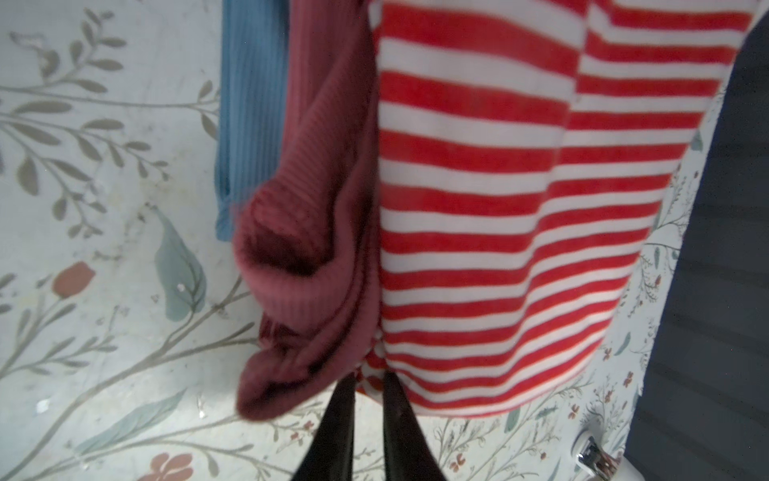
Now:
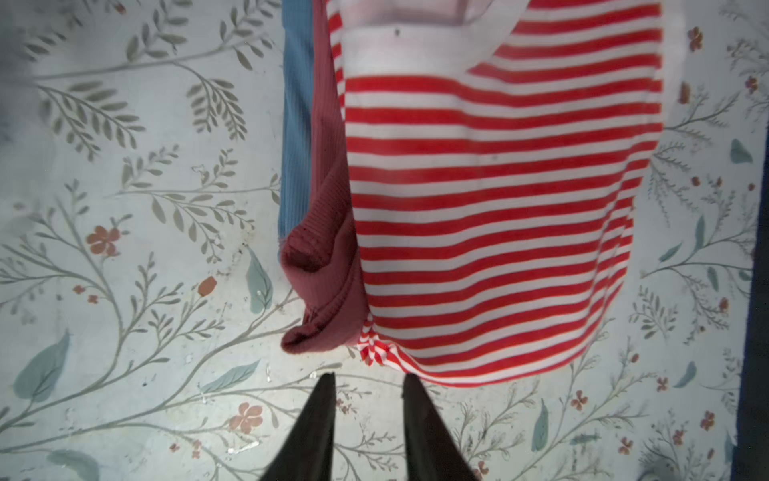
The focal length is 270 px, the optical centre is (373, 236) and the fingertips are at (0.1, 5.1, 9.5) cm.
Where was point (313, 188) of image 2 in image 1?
[291, 111]
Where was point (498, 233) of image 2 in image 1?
[564, 211]
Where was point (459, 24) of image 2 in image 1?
out of view
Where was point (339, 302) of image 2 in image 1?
[346, 322]
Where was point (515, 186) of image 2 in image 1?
[595, 147]
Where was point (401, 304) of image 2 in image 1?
[442, 318]
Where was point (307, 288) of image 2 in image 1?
[293, 302]
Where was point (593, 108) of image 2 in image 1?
[697, 47]
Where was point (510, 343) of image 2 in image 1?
[545, 354]
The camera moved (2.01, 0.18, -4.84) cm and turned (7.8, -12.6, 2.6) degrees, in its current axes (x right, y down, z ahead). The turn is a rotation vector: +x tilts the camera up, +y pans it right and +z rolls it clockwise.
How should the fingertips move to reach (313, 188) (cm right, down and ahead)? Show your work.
Same point in image 1: (291, 111)
Lens distortion: small
Corrected for the turn = (291, 111) rotated by (-7.8, 12.6, -2.6) degrees = (351, 160)
Parallax in x = 351 − 313 = 38 px
Pixels from centre = 351 − 373 = -22 px
Depth = (focal length × move right − pixels from centre × move ahead) ÷ parallax = (270 × 2.01 − (-22) × (-4.84)) ÷ 38 = (542.7 − 106.48) ÷ 38 = 436.22 ÷ 38 = 11.5 cm
Right of the camera ≈ -2.6 cm
Down from the camera ≈ -1.9 cm
From the fingertips = (right, down, depth) − fingertips = (-2.6, -1.9, 11.5) − (0.1, 5.1, 9.5) = (-2.7, -7.0, 2.0) cm
Between the fingers? no
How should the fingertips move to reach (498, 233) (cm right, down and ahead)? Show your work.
Same point in image 1: (564, 211)
Lens distortion: small
Corrected for the turn = (564, 211) rotated by (-7.8, 12.6, -2.6) degrees = (669, 235)
Parallax in x = 669 − 498 = 171 px
Pixels from centre = 669 − 373 = 296 px
Depth = (focal length × move right − pixels from centre × move ahead) ÷ parallax = (270 × 2.01 − 296 × (-4.84)) ÷ 171 = (542.7 − (-1432.64)) ÷ 171 = 1975.34 ÷ 171 = 11.6 cm
Right of the camera = (x − centre x) × depth ÷ focal length = (498 − 373) × 11.6 ÷ 270 = 5.4 cm
Down from the camera = (y − centre y) × depth ÷ focal length = (233 − 236) × 11.6 ÷ 270 = -0.1 cm
From the fingertips = (right, down, depth) − fingertips = (5.4, -0.1, 11.6) − (0.1, 5.1, 9.5) = (5.3, -5.2, 2.1) cm
Between the fingers? no
